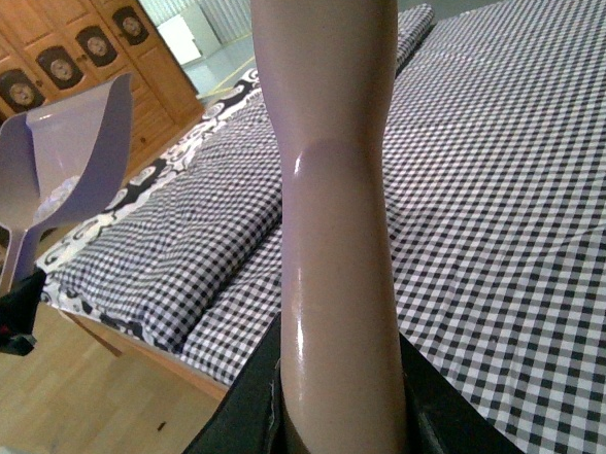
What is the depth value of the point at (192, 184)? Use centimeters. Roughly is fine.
111 cm
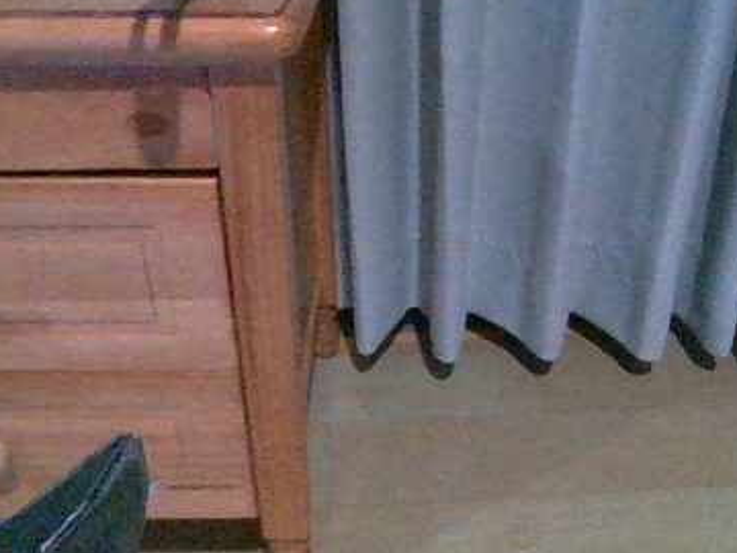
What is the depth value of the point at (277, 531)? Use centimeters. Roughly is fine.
68 cm
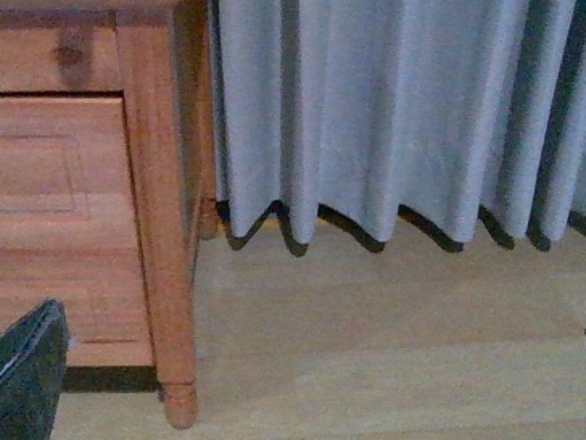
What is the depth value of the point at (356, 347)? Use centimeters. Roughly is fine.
89 cm
